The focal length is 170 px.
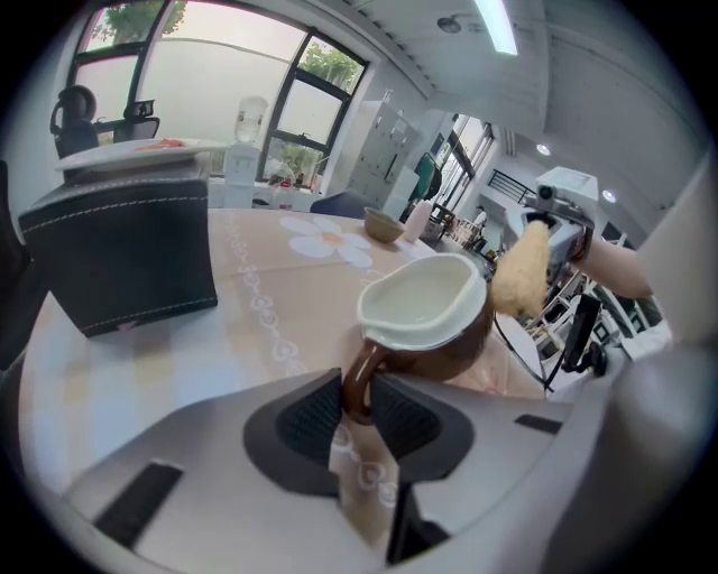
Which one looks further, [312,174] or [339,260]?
[312,174]

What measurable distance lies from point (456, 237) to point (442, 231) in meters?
0.782

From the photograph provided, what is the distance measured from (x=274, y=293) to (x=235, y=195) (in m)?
1.938

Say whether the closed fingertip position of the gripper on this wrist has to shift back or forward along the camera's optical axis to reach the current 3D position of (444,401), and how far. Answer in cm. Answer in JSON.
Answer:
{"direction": "back", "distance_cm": 5.5}

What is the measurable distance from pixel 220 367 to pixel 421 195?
350.0 cm

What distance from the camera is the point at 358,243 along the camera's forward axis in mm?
326

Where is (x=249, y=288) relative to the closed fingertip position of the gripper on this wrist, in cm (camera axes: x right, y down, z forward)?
(-10.8, -5.1, 3.5)

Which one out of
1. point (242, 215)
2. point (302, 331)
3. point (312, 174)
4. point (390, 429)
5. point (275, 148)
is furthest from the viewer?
point (312, 174)

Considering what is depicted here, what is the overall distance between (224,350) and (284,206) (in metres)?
2.249

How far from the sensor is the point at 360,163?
183.8 cm

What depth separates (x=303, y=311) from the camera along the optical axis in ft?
0.499

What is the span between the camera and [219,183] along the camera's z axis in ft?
4.298

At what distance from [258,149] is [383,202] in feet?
6.052

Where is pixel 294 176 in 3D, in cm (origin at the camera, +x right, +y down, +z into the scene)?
(-84.1, -150.6, 200.4)

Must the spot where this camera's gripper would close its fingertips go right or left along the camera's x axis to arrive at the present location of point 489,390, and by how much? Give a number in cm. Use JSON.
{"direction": "right", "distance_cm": 15.5}

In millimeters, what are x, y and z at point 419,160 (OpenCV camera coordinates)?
(1099, -2201, 2462)

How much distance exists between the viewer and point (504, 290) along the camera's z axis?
0.094 metres

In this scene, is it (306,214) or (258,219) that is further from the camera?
(306,214)

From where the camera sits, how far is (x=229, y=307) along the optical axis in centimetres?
12.1

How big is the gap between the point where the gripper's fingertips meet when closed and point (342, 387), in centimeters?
2.3

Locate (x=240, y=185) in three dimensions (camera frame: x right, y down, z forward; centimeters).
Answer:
(-116.2, -102.0, 136.3)

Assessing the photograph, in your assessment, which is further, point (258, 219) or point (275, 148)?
point (275, 148)

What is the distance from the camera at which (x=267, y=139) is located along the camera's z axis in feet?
5.113

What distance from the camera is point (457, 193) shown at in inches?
159.62

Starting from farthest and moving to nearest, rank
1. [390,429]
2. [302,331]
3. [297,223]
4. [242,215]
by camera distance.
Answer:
[297,223] > [242,215] > [302,331] > [390,429]

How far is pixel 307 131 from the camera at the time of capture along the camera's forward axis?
5.806 ft

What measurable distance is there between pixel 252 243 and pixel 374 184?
243.3cm
